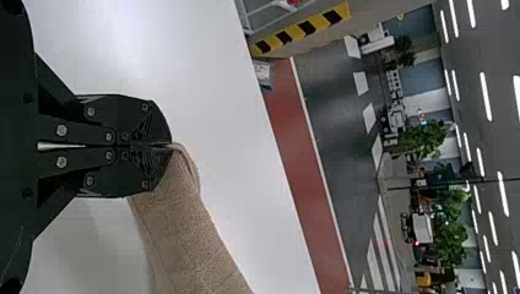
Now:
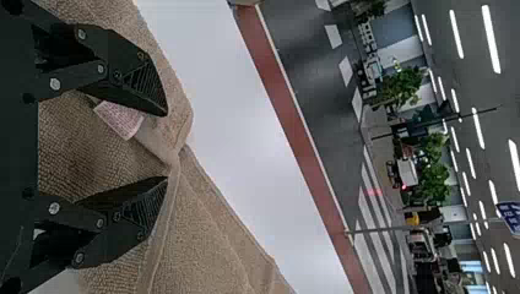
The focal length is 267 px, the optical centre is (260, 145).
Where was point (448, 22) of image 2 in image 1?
[478, 82]
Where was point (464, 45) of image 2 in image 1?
[492, 109]
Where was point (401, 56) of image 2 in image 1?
[427, 107]
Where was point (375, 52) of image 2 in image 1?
[401, 99]
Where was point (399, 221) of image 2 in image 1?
[408, 280]
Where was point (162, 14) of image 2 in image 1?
[231, 181]
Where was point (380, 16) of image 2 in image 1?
[409, 66]
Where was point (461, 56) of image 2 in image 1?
[489, 119]
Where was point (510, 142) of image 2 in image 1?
out of view
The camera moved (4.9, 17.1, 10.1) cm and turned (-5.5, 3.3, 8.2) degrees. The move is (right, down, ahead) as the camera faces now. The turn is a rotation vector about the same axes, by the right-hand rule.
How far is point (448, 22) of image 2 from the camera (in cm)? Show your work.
In image 1: (478, 82)
Lens distortion: small
Without the rotation = (478, 82) rotated by (5.5, -3.3, -8.2) degrees = (447, 28)
Disparity in y = 28 − 22 = 6 px, too small to triangulate
Depth by eye ≈ 729.9 cm
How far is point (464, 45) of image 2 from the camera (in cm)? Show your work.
In image 1: (492, 109)
Lens distortion: small
Without the rotation = (492, 109) rotated by (5.5, -3.3, -8.2) degrees = (462, 54)
Disparity in y = 54 − 45 = 9 px, too small to triangulate
Depth by eye ≈ 648.7 cm
